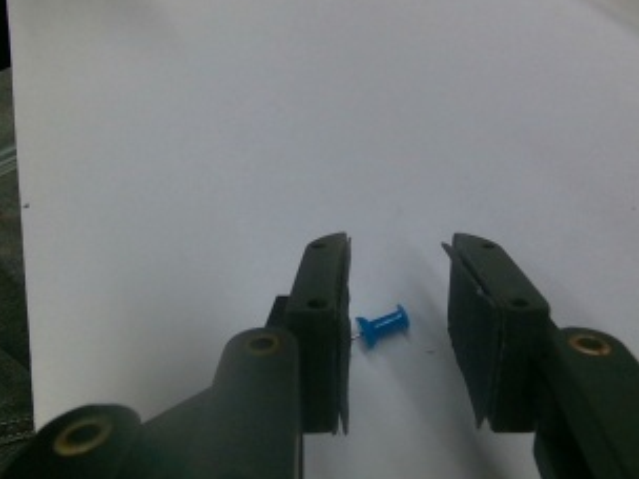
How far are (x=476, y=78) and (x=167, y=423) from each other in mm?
156

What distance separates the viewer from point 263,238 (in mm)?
148

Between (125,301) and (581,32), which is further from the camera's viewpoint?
(581,32)

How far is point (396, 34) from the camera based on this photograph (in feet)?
0.62

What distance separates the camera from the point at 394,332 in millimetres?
121

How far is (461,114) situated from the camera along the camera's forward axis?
0.16 m

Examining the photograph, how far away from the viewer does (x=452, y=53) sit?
177 millimetres

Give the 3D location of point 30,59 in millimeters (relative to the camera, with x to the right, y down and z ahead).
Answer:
(-137, -86, 231)

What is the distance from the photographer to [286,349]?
0.216ft

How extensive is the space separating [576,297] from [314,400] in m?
0.08

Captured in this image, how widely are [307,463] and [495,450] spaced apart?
4.4 centimetres

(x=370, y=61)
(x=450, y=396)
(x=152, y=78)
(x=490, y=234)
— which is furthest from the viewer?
(x=152, y=78)

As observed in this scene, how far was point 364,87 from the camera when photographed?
0.18 m

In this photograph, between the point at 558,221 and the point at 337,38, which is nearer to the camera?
the point at 558,221

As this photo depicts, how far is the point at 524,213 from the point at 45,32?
0.25 metres

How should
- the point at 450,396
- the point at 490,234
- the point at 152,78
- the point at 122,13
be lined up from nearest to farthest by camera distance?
the point at 450,396
the point at 490,234
the point at 152,78
the point at 122,13

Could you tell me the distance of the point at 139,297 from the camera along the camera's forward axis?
0.477 ft

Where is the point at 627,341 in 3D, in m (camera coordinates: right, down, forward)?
(0.077, 0.025, 0.107)

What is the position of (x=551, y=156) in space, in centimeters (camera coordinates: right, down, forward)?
(7.5, -2.7, 14.1)

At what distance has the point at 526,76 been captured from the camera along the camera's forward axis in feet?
0.53

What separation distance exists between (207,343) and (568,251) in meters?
0.10

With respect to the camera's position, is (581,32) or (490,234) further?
(581,32)

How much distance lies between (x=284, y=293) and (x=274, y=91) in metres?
0.09
